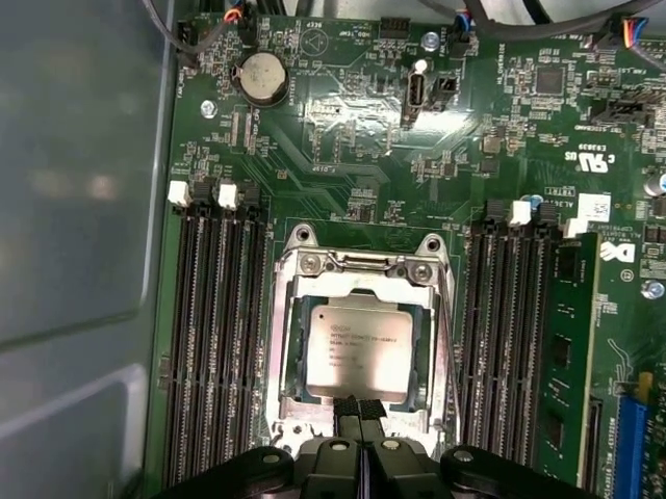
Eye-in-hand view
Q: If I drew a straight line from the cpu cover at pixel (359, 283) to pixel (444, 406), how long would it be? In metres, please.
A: roughly 0.064 metres
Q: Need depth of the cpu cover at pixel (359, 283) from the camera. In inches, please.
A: roughly 6.7 inches
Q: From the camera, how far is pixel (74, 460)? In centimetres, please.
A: roughly 14.3 centimetres
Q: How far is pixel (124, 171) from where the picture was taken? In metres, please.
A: roughly 0.154 metres
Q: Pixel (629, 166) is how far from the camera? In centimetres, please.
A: roughly 17.2 centimetres
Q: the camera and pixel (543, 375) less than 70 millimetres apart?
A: no
